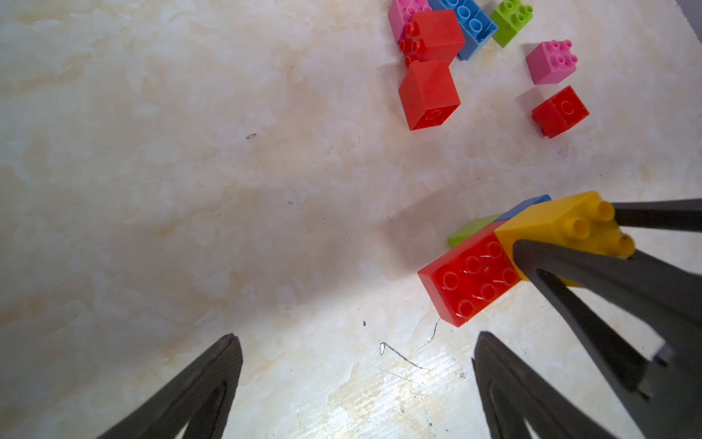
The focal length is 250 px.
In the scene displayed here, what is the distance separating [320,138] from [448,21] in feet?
0.473

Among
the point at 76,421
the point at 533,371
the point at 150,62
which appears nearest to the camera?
the point at 533,371

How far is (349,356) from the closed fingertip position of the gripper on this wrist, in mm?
92

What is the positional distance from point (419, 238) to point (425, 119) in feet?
0.311

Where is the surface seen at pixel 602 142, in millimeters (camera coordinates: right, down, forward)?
(260, -66, 257)

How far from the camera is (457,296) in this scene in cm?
13.8

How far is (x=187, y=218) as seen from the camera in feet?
0.565

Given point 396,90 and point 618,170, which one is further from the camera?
point 618,170

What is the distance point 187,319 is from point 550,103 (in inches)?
13.22

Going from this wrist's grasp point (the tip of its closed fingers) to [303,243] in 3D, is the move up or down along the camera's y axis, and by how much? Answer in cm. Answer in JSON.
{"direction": "up", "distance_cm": 2.8}

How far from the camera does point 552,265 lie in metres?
0.111

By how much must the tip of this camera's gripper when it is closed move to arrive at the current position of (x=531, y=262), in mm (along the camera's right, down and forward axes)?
(90, -26, 29)

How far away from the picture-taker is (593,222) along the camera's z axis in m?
0.113

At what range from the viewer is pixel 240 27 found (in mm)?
207

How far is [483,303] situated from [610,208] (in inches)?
2.84

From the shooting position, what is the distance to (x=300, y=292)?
0.579 ft

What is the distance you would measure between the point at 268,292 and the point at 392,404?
0.115 meters

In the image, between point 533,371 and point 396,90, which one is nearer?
point 533,371

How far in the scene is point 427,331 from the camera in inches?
7.38

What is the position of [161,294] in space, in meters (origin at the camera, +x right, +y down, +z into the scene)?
(-0.126, 0.052, 0.161)

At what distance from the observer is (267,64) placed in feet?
0.673

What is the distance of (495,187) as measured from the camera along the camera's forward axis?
8.78 inches

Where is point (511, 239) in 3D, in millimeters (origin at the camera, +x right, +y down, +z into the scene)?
(88, 15, 137)

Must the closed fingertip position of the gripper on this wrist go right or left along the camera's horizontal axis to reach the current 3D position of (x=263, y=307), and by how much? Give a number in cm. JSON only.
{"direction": "left", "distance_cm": 6.3}

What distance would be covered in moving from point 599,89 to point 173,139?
0.422 m

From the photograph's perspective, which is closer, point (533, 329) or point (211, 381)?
point (211, 381)

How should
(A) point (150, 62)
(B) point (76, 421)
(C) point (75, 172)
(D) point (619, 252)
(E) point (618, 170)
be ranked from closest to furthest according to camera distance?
1. (D) point (619, 252)
2. (B) point (76, 421)
3. (C) point (75, 172)
4. (A) point (150, 62)
5. (E) point (618, 170)
